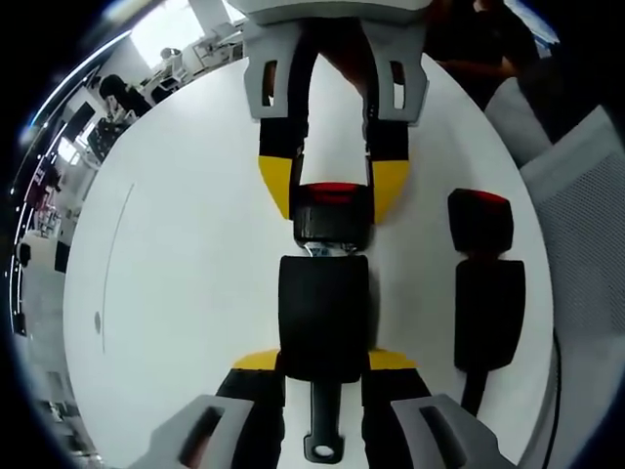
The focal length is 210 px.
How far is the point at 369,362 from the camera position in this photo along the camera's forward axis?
0.272ft

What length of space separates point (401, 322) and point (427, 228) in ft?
0.235

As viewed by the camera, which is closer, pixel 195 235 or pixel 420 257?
pixel 420 257

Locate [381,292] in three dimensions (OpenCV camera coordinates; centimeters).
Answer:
(4.0, 3.0, 13.3)

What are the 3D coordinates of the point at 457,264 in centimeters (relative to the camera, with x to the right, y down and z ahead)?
(10.0, 1.2, 12.9)

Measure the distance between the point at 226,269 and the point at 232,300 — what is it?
0.027 m

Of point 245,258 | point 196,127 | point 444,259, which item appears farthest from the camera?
point 196,127

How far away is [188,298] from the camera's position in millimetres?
153

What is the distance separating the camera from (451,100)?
7.24 inches

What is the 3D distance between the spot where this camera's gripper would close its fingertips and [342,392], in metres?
0.041

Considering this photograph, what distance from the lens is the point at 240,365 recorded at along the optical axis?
0.257 ft

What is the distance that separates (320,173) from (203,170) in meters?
0.140

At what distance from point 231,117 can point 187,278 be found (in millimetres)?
218

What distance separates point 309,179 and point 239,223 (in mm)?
70

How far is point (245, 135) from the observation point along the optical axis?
0.667 ft

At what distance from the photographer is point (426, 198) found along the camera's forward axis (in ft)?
0.485

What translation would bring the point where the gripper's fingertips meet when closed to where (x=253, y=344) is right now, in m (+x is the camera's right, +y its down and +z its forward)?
(-0.054, 0.012, 0.019)

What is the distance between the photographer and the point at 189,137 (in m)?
0.232

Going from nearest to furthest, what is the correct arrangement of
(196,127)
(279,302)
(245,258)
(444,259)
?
(279,302)
(444,259)
(245,258)
(196,127)

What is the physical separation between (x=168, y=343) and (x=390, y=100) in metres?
0.256

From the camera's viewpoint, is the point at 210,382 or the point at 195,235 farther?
the point at 195,235

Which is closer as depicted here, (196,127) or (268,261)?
(268,261)

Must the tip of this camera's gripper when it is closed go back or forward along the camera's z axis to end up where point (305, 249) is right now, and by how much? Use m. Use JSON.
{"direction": "forward", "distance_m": 0.032}

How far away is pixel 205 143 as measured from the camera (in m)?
0.216

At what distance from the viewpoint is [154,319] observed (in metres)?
0.152

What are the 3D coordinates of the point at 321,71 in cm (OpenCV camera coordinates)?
(0.0, -27.5, 23.5)

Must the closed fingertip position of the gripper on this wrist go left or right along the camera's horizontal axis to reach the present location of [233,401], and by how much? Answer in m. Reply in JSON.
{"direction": "left", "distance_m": 0.034}
